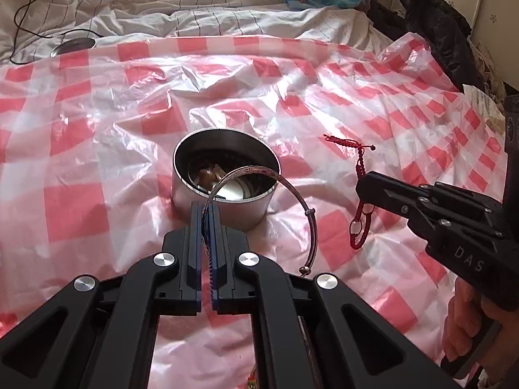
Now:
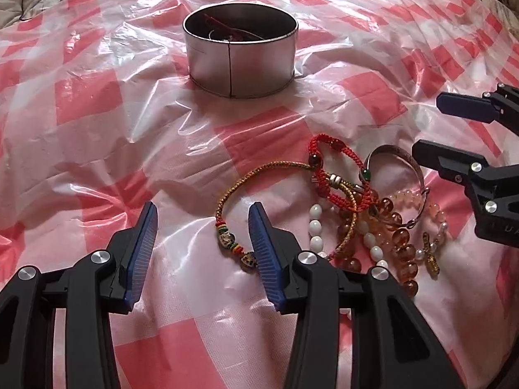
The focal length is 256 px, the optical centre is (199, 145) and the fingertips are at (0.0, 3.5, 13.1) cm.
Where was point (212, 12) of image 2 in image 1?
[200, 137]
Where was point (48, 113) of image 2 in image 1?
[38, 224]
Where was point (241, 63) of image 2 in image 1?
[220, 213]
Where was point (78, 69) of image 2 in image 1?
[67, 176]
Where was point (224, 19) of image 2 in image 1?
[210, 145]
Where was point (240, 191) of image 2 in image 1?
[206, 325]
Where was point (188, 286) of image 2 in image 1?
out of view
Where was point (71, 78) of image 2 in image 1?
[60, 186]
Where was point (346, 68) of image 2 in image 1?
[315, 205]
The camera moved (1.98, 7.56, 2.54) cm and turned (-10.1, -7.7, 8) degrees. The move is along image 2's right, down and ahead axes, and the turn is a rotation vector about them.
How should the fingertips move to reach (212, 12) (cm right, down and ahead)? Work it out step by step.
Same point in image 1: (200, 137)
Lens distortion: too large to triangulate
Depth by eye ≈ 22.7 cm
Right of the camera ≈ 1.2 cm
Down from the camera ≈ -13.1 cm
Offset = (right, down, depth) - fingertips = (1.2, -13.1, 22.7) - (0.0, 3.5, 13.1) = (1.2, -16.6, 9.6) cm
Between the fingers? no
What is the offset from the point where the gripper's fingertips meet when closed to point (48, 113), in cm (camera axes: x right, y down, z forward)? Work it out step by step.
Same point in image 1: (38, 224)
Lens distortion: too large to triangulate
Depth by eye ≈ 18.2 cm
Right of the camera ≈ -12.4 cm
Down from the camera ≈ -2.6 cm
Offset = (right, down, depth) - fingertips = (-12.4, -2.6, 18.2) - (0.0, 3.5, 13.1) = (-12.4, -6.1, 5.1) cm
Between the fingers? no
